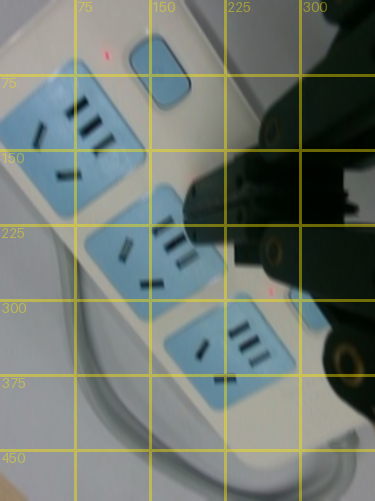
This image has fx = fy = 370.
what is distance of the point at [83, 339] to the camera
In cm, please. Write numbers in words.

Fifteen centimetres

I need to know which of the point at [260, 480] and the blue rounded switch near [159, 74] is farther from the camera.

The point at [260, 480]

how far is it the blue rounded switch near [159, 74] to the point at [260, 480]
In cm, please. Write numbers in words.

Eighteen centimetres

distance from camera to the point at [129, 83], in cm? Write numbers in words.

Ten centimetres

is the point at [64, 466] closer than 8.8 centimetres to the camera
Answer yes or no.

No

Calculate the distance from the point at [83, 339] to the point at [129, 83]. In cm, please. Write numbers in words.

Ten centimetres

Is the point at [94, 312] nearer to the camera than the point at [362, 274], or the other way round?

The point at [362, 274]

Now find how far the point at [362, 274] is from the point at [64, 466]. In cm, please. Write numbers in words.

Nineteen centimetres

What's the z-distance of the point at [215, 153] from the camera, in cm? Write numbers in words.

Eleven centimetres

